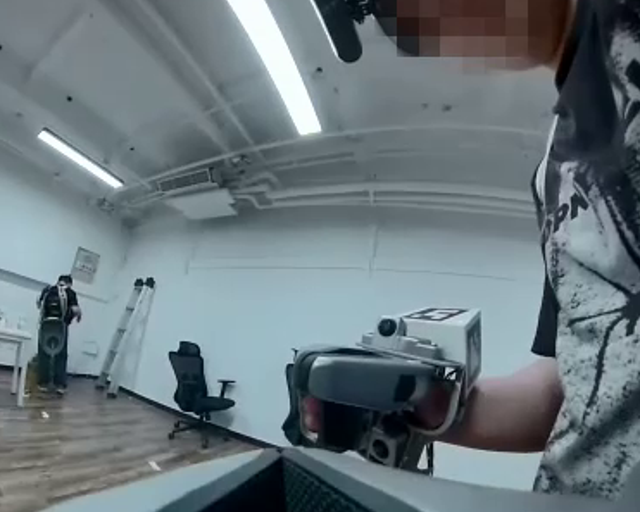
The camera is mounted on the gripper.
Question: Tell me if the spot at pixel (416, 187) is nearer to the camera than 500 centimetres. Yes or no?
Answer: yes

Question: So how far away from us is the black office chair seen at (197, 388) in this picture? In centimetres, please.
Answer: about 243.6 centimetres

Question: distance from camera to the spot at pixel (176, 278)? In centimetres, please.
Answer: about 355.0 centimetres

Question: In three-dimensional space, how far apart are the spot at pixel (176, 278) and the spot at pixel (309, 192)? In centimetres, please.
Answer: about 237.4 centimetres

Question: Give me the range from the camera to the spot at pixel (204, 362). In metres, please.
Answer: about 2.861 metres

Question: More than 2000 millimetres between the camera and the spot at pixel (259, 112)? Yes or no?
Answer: yes

